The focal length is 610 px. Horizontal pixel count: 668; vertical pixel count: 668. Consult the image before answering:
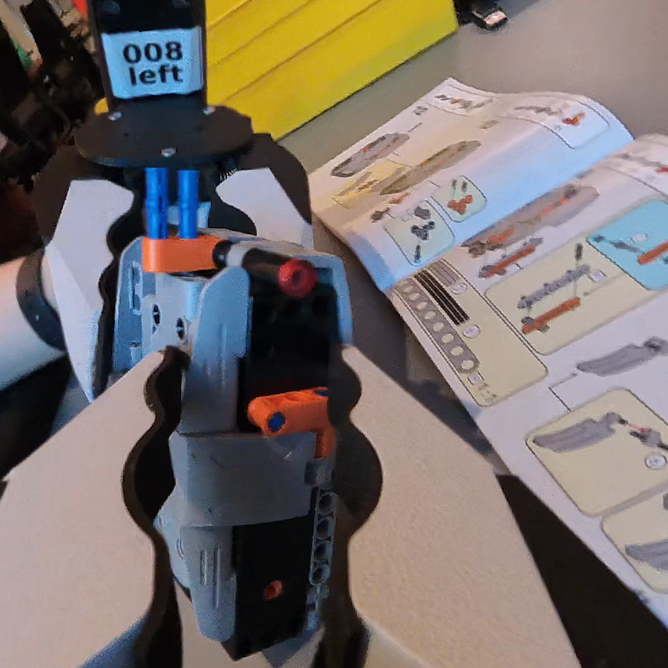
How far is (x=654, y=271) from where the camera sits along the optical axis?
227mm

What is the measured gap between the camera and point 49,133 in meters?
3.528

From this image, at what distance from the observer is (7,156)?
3305mm

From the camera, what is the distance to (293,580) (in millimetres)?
157

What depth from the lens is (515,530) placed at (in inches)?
3.36

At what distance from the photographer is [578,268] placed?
241 mm

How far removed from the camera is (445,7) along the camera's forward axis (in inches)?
19.67
